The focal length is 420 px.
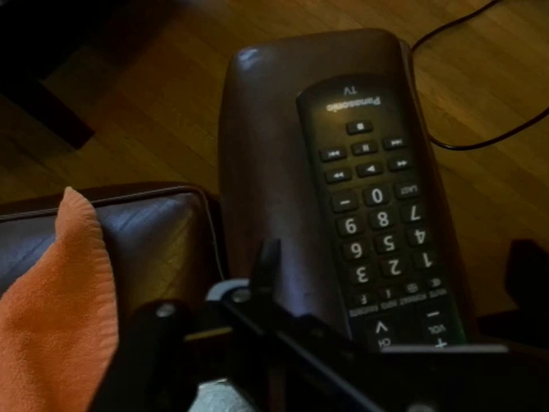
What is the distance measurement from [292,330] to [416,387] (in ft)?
0.098

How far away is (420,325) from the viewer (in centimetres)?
17.4

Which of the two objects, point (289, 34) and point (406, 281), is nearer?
point (406, 281)

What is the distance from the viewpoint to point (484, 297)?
84.1 cm

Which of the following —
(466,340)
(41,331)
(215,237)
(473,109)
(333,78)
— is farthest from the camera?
(473,109)

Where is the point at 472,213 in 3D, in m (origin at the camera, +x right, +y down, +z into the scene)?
(0.433, 0.016, 0.883)

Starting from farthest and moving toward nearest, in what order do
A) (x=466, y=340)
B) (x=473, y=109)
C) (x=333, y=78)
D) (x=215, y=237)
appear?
(x=473, y=109), (x=215, y=237), (x=333, y=78), (x=466, y=340)

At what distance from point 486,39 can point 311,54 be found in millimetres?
935

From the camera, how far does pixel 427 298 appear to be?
6.95 inches

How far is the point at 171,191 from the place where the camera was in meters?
0.418

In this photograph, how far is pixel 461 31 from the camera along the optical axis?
97.1cm

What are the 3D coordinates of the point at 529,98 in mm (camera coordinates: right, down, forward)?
(595, -252, 934)

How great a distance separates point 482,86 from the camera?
0.943 m

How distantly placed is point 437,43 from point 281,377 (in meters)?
1.040

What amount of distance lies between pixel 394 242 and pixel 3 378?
27.2 centimetres

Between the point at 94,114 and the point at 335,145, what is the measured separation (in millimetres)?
839

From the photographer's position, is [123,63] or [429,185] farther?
[123,63]

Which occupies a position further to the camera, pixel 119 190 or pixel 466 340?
pixel 119 190

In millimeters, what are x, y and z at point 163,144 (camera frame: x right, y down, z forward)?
(-227, -127, 892)

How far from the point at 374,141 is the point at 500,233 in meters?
0.817

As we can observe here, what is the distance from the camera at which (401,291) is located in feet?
0.584

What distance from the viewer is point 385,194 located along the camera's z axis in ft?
0.613

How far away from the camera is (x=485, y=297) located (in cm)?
84.1
